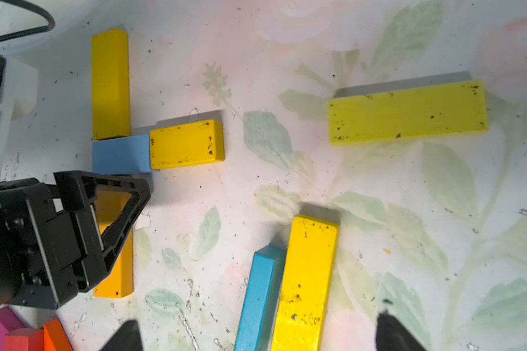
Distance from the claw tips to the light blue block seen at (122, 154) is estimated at 0.217 metres.
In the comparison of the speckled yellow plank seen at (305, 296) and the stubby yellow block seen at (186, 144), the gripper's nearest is the speckled yellow plank.
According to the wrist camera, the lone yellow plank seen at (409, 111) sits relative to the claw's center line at 0.006 metres up.
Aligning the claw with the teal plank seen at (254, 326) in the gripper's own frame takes 0.003 metres right and 0.114 metres down.
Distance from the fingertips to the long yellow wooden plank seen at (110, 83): 0.252 metres.
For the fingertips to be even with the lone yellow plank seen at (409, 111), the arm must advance 0.131 metres.
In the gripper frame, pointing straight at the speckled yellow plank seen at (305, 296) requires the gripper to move down.
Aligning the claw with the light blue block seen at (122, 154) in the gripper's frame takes 0.105 metres left and 0.053 metres down.
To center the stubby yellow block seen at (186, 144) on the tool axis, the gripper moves 0.049 metres left and 0.036 metres down.
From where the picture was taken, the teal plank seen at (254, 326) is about 0.220 metres away.
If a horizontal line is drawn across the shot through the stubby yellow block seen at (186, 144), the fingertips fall below it.
